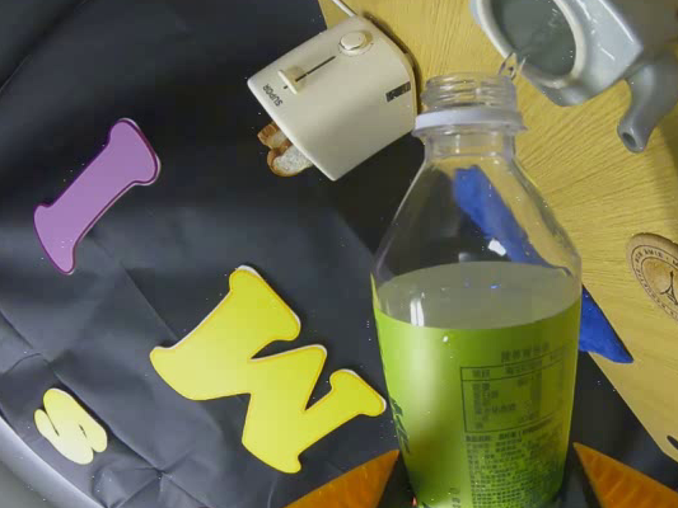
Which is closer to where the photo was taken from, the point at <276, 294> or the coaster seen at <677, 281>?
The coaster seen at <677, 281>.
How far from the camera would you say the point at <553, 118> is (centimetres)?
24 cm.
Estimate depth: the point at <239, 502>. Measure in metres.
0.69 m.
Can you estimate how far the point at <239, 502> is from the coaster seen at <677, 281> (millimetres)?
874 mm.
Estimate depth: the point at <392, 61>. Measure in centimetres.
36 cm.
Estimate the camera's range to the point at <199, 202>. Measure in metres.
0.64 m.
